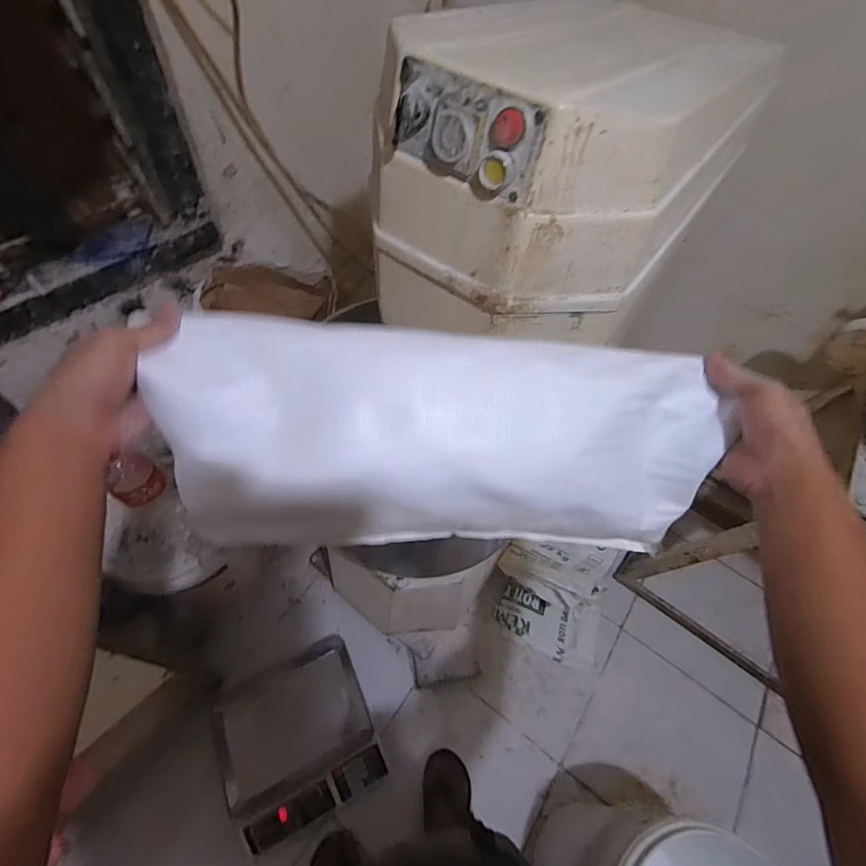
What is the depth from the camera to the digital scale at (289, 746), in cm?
103.1
